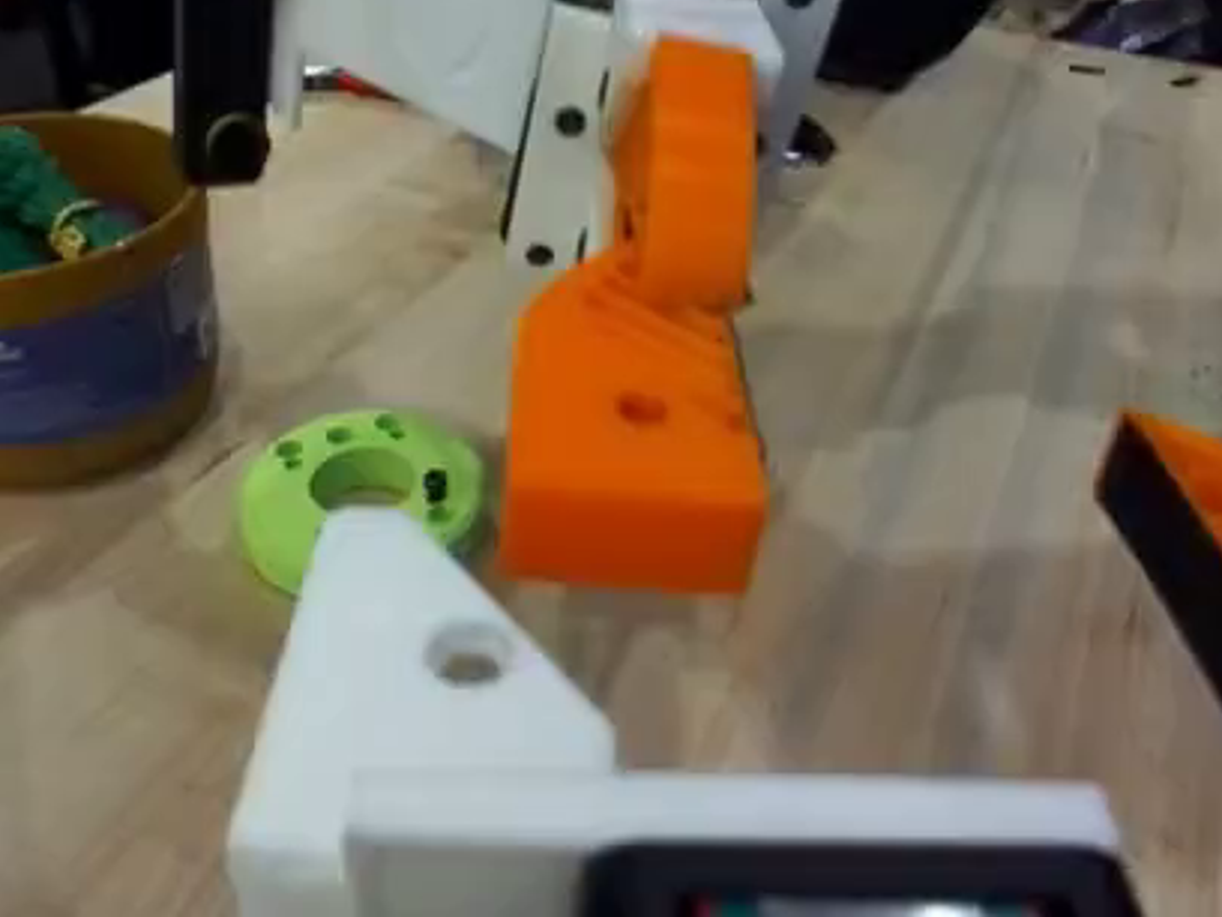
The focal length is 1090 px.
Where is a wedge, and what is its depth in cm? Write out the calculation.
Pixel: (630, 439)
Endpoints: (510, 414), (756, 431)
Apparent size = sqrt((756 - 510)^2 + (431 - 414)^2) = 247 px
Real size: about 3.8 cm
Depth = focal length * real size / apparent size = 1090 * 3.8 / 247 = 16.8 cm
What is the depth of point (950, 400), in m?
0.485
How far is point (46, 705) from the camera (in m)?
0.338
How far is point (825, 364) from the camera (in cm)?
50.5
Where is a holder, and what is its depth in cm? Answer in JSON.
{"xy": [283, 510], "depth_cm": 38.2}
